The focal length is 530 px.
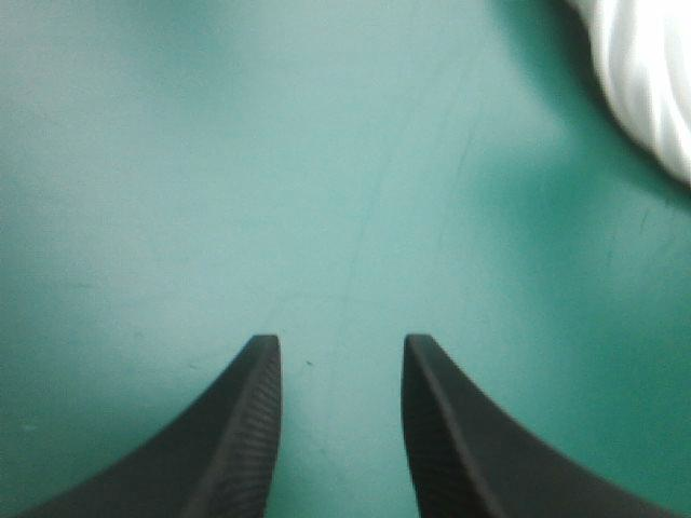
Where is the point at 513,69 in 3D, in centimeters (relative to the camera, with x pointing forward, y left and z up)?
(26.2, -8.4, 7.9)

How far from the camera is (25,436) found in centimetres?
15.9

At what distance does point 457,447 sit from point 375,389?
126 millimetres

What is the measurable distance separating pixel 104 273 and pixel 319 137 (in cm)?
9.5

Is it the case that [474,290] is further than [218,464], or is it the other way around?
[474,290]

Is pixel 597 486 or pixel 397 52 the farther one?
pixel 397 52

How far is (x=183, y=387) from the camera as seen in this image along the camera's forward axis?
177 mm

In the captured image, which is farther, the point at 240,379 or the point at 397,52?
the point at 397,52

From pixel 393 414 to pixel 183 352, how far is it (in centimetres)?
7.9

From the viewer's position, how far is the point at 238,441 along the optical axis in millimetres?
77

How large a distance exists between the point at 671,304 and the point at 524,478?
0.725 ft

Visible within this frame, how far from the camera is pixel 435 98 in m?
0.241

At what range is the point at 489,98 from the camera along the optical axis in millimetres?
252

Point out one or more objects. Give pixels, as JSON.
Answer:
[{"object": "T-shirt", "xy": [648, 77]}]

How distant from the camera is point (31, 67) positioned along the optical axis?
0.610 ft

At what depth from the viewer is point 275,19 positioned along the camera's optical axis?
0.225 metres

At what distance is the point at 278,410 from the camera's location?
0.364 feet

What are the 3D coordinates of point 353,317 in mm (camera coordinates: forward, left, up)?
(202, -5, -32)
